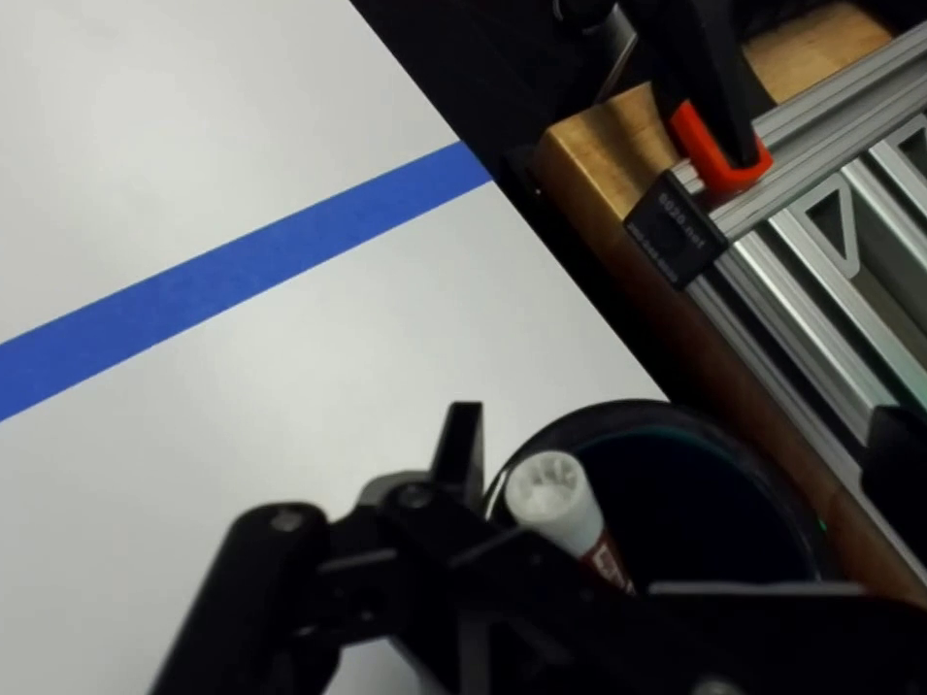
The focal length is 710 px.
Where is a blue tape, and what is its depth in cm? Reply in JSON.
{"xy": [191, 289], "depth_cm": 25.5}
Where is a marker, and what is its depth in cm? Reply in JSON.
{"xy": [559, 501], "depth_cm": 15.6}
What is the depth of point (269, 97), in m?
0.296
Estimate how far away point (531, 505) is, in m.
0.157
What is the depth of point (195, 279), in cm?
25.7
